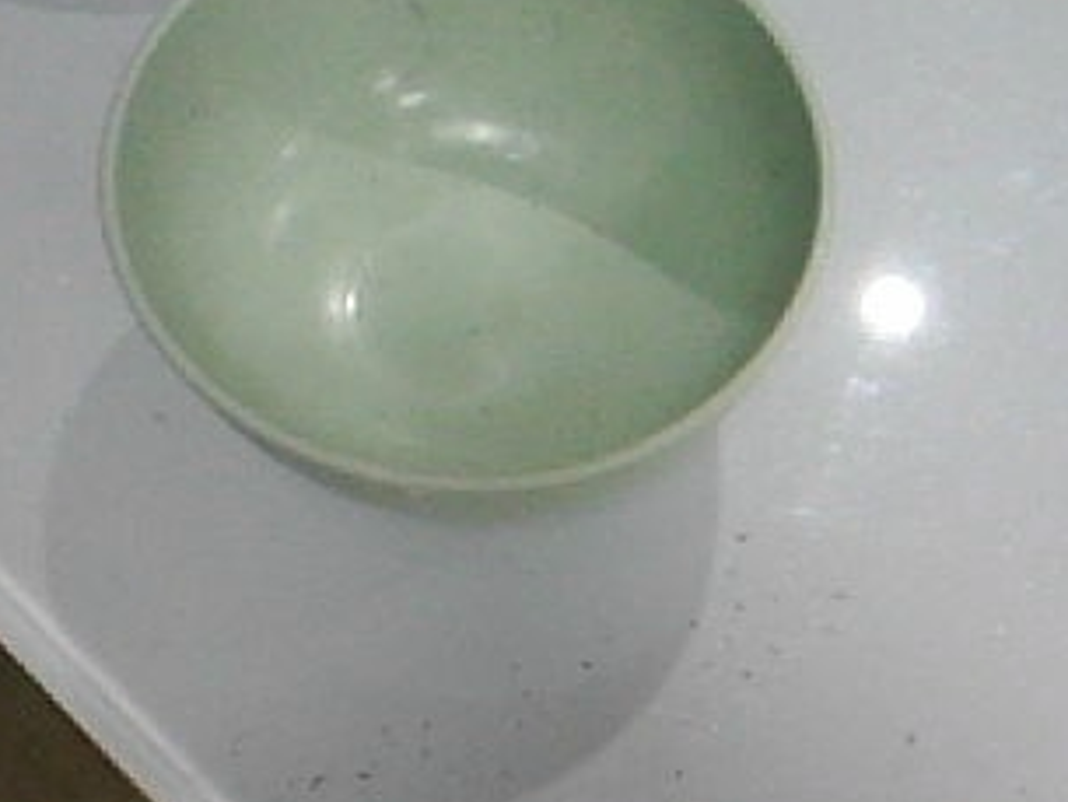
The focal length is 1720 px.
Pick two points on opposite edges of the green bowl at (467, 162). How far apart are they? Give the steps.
Actual size ≈ 12.7 cm
Edges: (106, 189), (817, 189)
Size in pixels = 817 - 106 = 711 px
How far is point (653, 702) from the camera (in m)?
0.342
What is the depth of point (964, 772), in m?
0.341
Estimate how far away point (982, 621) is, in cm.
35.4
